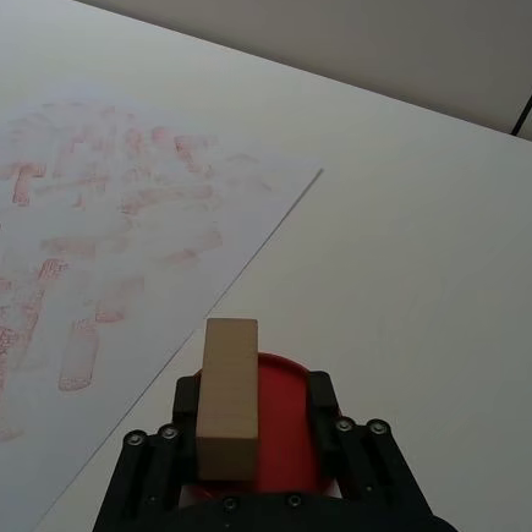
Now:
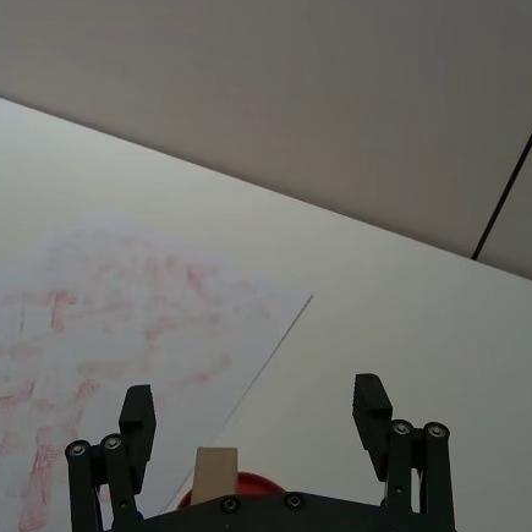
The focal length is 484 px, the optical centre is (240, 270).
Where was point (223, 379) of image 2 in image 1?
[214, 258]
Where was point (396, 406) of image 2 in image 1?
[419, 288]
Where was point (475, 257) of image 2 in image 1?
[515, 132]
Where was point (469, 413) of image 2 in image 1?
[505, 296]
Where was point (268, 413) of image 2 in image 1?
[266, 294]
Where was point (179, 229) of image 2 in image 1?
[167, 101]
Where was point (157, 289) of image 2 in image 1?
[139, 162]
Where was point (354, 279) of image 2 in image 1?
[371, 153]
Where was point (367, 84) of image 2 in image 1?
out of view
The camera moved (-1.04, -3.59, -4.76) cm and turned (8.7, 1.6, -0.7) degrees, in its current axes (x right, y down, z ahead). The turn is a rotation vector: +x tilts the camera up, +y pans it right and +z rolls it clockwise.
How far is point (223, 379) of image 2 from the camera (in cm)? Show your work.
Match in image 1: (214, 258)
Lens distortion: small
Corrected for the turn = (214, 258) rotated by (-8.7, -1.6, 0.7) degrees = (200, 331)
Shift in y = 331 − 379 = -48 px
Pixels from centre = 331 − 270 = 61 px
Depth = (focal length × move down − pixels from centre × move ahead) / shift = (484 × (-3.59) − 61 × (-4.76)) / (-48) = (-1737.56 − (-290.36)) / (-48) = -1447.2 / (-48) = 30.2 cm
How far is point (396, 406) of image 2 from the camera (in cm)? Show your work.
Match in image 1: (419, 288)
Lens distortion: small
Corrected for the turn = (419, 288) rotated by (-8.7, -1.6, 0.7) degrees = (406, 364)
Shift in y = 364 − 406 = -42 px
Pixels from centre = 364 − 270 = 94 px
Depth = (focal length × move down − pixels from centre × move ahead) / shift = (484 × (-3.59) − 94 × (-4.76)) / (-42) = (-1737.56 − (-447.44)) / (-42) = -1290.12 / (-42) = 30.7 cm
